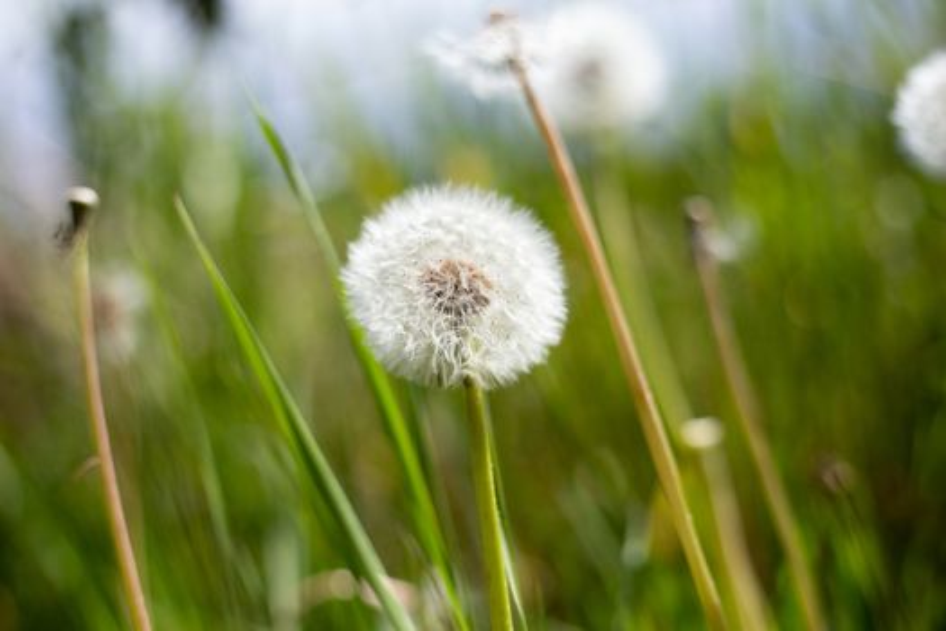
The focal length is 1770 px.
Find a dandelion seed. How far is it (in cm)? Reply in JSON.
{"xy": [456, 287], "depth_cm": 35.3}
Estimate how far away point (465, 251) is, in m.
0.360
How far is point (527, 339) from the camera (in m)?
0.351
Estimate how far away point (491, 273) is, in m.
0.358
